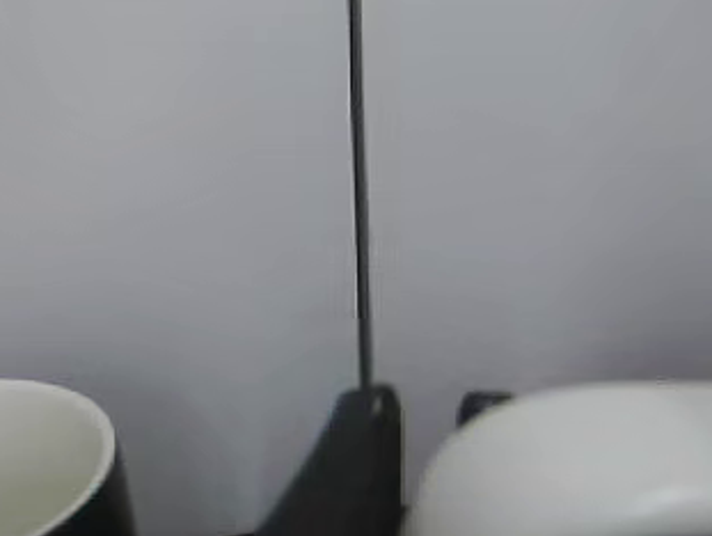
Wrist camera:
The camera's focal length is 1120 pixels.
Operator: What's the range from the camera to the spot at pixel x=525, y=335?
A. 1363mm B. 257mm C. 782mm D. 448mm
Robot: D.
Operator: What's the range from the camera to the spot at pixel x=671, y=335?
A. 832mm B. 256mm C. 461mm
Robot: C.
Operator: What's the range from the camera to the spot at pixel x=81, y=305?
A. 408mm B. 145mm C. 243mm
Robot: A.
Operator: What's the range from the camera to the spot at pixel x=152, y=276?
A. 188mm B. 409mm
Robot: B.
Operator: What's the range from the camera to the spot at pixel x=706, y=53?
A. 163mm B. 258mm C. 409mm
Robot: C.
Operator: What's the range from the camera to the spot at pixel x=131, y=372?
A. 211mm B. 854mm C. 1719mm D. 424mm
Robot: D.
